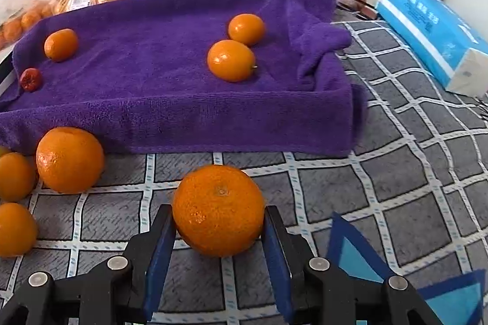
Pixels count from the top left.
Prompt: Is the large mandarin narrower than a width of 0.87 inches?
[A] No [B] Yes
Response: A

Prompt: To get the large mandarin over to the blue tissue pack, would it have to move closer to the camera or farther from the camera?
[A] closer [B] farther
Response: B

Prompt: The large mandarin won't move. To reach it, does the blue tissue pack go up or down in the image?
[A] down [B] up
Response: A

Prompt: Taking the large mandarin as reference, does the blue tissue pack lie to the right or left of it in the picture?
[A] left [B] right
Response: B

